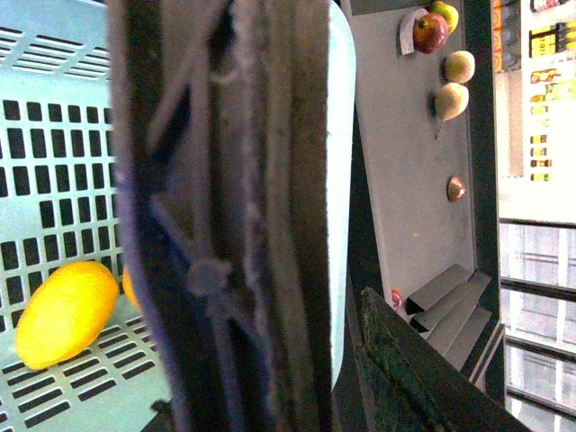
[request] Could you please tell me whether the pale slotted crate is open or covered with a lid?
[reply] Open, with no lid
[request] How far away does the yellow fruit @ (67,315) sit from the point where this was shot, in cm?
[reply] 27.2 centimeters
[request] How much greater is the camera distance to the spot at (482,284) than to the spot at (83,270), in cm?
[reply] 85.7 centimeters
[request] Looking at this photo, what's the depth of the spot at (45,382), in cm?
[reply] 27.1 centimeters
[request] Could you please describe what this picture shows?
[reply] A dark gripper blocks much of the view above a pale slotted plastic crate holding yellow fruit, with a dark surface holding a few small round items and store-like shelves to the right.
